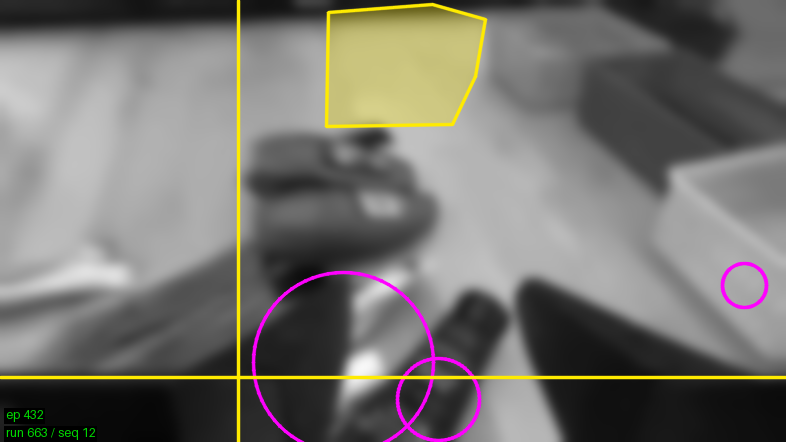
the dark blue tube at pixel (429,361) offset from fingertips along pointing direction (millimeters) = 55
